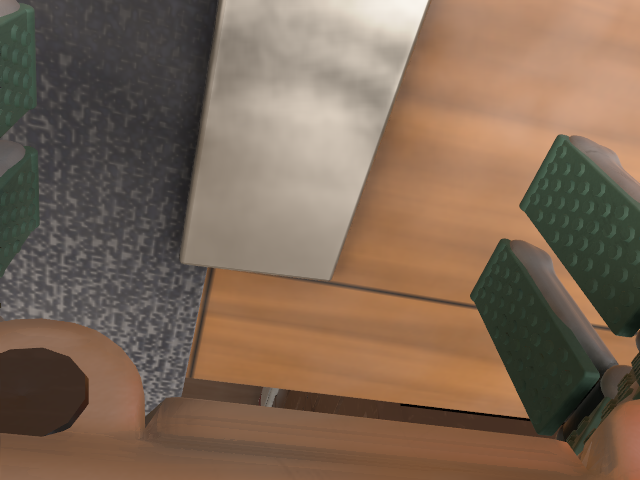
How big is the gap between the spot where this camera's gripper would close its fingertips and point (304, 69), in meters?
0.04

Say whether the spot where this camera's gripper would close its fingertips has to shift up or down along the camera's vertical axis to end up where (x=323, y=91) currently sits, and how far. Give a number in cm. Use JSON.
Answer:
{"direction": "up", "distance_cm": 2.8}

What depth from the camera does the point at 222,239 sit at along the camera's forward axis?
7.16 inches

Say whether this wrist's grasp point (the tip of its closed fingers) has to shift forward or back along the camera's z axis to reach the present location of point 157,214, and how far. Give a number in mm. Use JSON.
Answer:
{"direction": "forward", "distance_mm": 56}

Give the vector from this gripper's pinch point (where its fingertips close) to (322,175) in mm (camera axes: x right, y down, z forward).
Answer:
(7, -6, 45)

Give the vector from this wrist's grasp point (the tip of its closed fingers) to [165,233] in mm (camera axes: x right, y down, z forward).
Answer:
(-47, 12, 60)

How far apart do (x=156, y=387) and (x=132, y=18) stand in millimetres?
150

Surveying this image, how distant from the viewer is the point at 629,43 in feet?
0.54

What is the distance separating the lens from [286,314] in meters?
0.22

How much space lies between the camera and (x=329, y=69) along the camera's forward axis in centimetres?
15.3

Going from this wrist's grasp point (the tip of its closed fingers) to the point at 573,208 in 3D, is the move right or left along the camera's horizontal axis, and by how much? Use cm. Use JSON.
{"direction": "right", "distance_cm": 6.0}

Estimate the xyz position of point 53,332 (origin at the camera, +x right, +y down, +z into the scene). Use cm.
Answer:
(-2.0, 0.7, 4.2)

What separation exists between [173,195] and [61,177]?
3.5cm

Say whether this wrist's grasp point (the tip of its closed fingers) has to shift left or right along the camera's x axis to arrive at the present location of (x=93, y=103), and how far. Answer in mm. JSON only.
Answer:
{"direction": "left", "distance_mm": 60}

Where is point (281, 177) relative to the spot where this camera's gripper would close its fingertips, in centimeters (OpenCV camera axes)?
(-0.6, -0.5, 4.3)

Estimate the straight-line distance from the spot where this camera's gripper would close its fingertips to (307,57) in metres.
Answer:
0.04

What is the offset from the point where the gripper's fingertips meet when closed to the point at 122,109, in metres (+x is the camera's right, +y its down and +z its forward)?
(-0.052, -0.024, 0.034)

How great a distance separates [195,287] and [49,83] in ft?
0.28

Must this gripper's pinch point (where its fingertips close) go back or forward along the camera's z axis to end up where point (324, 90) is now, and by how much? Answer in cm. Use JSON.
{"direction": "forward", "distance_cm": 2.8}

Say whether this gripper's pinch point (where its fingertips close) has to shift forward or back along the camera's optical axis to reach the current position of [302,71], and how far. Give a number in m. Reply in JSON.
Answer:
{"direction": "forward", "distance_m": 0.024}
